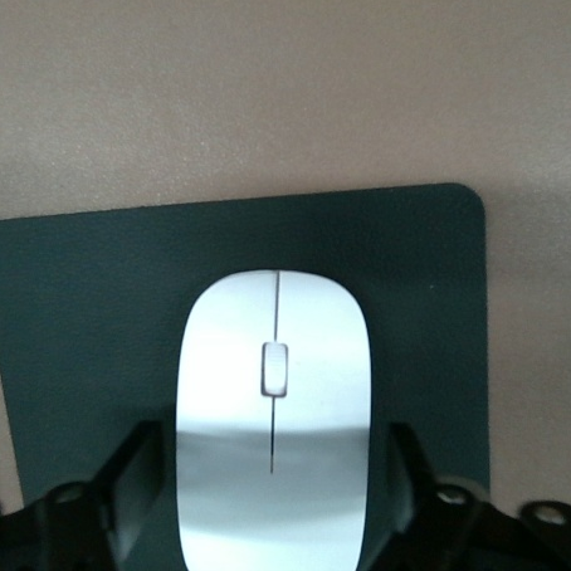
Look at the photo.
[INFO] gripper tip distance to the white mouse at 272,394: 3 centimeters.
